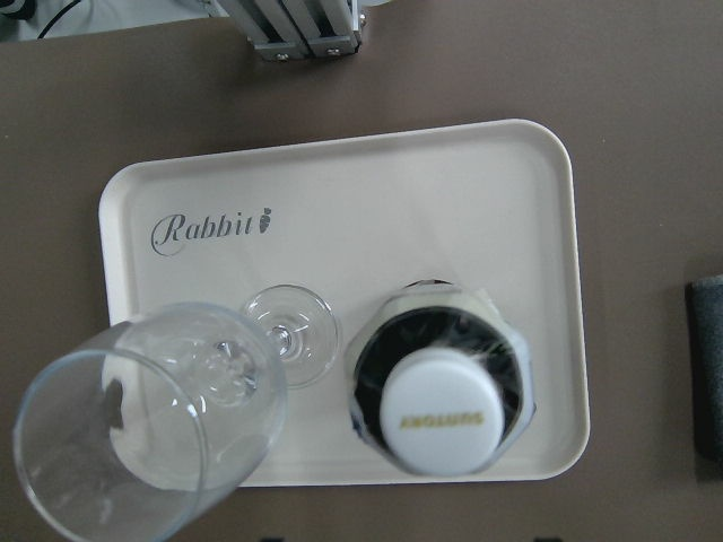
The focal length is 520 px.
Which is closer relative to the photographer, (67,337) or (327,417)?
(327,417)

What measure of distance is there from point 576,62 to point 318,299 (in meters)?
0.225

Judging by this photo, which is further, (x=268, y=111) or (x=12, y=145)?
(x=12, y=145)

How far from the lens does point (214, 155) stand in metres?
0.360

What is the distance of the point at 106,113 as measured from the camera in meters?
0.373

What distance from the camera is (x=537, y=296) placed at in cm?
33.5

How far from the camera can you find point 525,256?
33.5 centimetres

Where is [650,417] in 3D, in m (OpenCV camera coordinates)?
(0.181, 0.093, 0.329)

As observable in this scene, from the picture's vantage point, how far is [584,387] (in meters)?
0.326

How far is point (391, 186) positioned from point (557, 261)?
0.117 metres

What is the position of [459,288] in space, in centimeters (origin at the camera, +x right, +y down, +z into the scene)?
(6.3, 1.3, 34.1)

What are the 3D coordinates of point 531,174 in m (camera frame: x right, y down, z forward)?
(0.107, -0.061, 0.333)

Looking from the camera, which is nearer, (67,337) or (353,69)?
(353,69)

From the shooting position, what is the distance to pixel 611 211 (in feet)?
1.078

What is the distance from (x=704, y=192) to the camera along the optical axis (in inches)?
12.63

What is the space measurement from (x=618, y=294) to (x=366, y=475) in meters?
0.203

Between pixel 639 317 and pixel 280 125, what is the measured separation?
0.265 m

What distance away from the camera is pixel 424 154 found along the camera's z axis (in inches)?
13.48

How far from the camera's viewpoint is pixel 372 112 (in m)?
0.347

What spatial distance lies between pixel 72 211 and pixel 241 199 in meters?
0.129

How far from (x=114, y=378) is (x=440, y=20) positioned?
28.5cm
